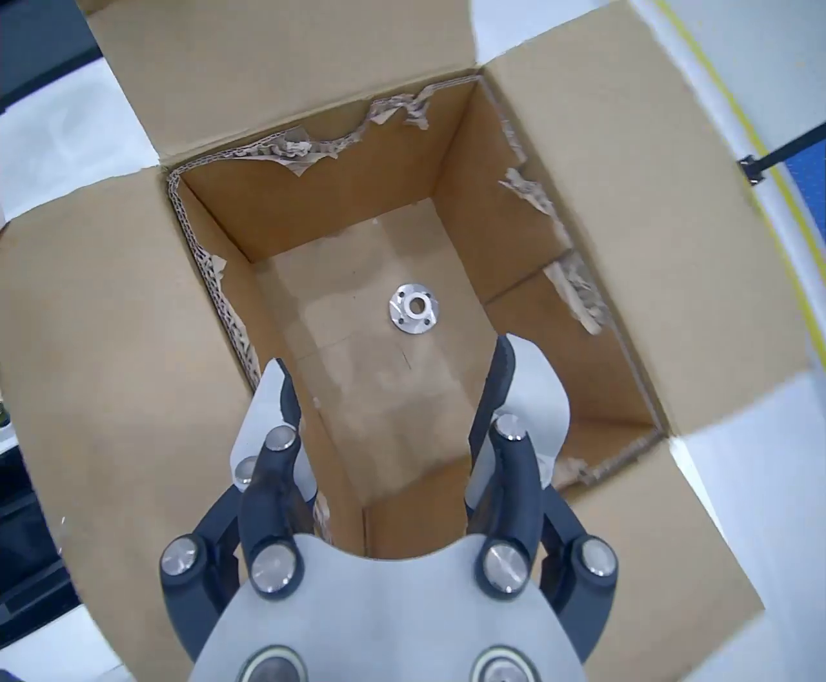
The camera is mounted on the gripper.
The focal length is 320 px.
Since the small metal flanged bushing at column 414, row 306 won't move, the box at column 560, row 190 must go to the left in the image to meet it.
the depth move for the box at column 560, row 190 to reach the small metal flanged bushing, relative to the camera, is farther
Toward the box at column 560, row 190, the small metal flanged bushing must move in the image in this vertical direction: up.
